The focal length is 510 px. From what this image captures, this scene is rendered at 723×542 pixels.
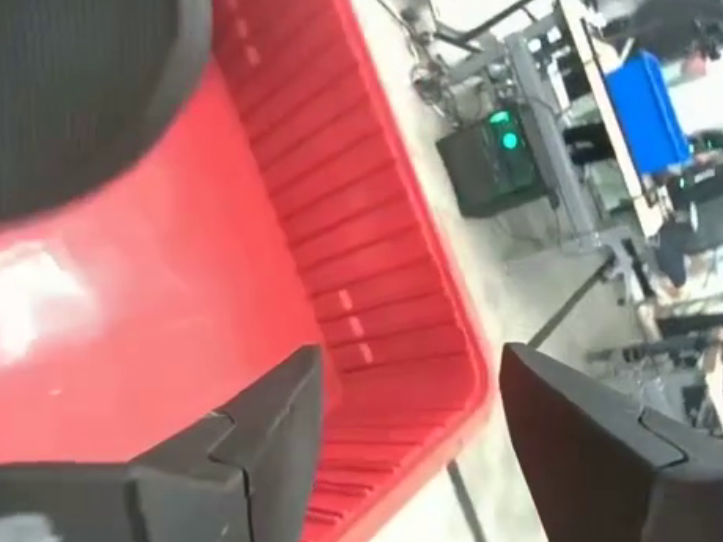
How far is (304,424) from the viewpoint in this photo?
0.08 m

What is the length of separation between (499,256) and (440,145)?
0.74 metres

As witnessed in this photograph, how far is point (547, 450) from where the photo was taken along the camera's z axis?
3.30 inches

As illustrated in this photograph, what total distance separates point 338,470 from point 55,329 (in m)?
0.26

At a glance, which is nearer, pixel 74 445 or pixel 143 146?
pixel 143 146

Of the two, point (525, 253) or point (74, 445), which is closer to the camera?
point (74, 445)

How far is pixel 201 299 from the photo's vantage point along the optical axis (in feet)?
1.71

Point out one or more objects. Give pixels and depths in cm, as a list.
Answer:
- held slide (19, 96): 9.7 cm

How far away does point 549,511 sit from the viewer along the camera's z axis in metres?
0.08

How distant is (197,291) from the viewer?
20.49 inches

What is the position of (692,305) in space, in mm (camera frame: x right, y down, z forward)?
(3053, 319, 4640)

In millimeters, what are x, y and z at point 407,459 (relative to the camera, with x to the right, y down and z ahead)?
(36, 147, 396)

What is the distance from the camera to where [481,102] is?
314.9cm

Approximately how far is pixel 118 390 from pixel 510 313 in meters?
2.73

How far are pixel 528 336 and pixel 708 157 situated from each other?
1.46 metres

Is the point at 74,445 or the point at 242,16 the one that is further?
the point at 242,16

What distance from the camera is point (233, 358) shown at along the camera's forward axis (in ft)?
1.74

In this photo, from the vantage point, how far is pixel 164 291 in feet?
1.63
